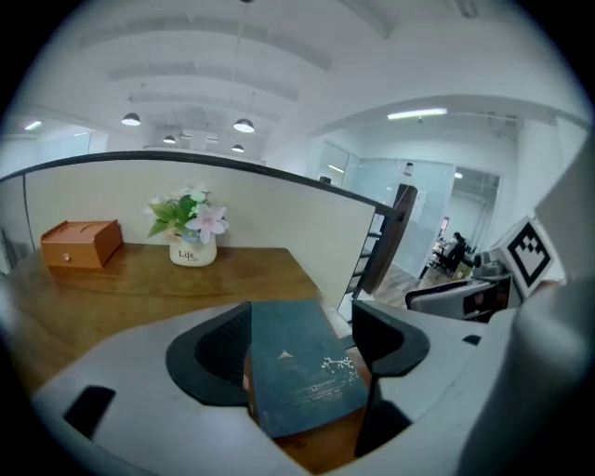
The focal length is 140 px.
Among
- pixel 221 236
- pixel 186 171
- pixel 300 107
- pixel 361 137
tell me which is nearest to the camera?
pixel 186 171

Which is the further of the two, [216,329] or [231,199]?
[231,199]

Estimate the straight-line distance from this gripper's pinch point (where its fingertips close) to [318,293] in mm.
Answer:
246

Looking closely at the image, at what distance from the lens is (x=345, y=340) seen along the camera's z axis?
20.5cm

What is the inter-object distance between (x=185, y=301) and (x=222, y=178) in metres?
0.336

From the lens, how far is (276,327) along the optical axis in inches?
8.05

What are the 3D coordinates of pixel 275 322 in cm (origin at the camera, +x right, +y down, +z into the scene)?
(-4.3, 15.0, 21.4)

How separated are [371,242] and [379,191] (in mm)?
2599

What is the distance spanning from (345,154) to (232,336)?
13.529 feet

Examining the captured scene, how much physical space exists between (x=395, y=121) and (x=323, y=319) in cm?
392.8

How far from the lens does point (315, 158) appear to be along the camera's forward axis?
118.60 inches

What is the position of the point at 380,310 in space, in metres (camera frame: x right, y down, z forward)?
(0.043, 0.042, 0.064)

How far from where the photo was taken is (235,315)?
0.064 metres

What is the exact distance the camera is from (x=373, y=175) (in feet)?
10.339

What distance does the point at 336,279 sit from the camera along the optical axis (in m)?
0.779

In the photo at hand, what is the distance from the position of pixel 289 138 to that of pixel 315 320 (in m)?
4.049

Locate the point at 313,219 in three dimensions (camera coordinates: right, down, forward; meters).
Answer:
(0.053, -0.060, 0.566)

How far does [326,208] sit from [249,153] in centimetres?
551.5

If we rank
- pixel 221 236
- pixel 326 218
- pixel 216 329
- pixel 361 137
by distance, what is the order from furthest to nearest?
pixel 361 137 → pixel 326 218 → pixel 221 236 → pixel 216 329

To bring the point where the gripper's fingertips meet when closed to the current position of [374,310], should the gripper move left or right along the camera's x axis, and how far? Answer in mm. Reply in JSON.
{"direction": "right", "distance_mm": 33}

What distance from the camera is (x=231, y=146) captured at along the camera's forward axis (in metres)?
4.394

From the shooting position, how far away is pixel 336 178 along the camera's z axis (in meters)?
3.494

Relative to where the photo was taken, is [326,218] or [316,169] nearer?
[326,218]

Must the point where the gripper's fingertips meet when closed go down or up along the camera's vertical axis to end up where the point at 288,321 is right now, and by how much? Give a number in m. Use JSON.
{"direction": "down", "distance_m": 0.099}

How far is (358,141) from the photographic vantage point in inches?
125.23

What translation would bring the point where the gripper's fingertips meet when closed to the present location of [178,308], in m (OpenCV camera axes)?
(-0.228, 0.079, 0.076)

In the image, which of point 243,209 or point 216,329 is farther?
point 243,209
